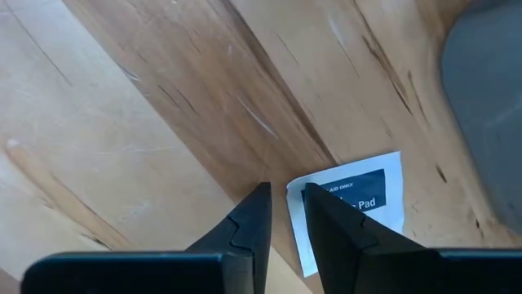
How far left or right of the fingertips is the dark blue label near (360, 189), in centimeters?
right: 3.1 centimeters
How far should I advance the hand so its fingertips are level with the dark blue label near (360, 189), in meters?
0.005 meters
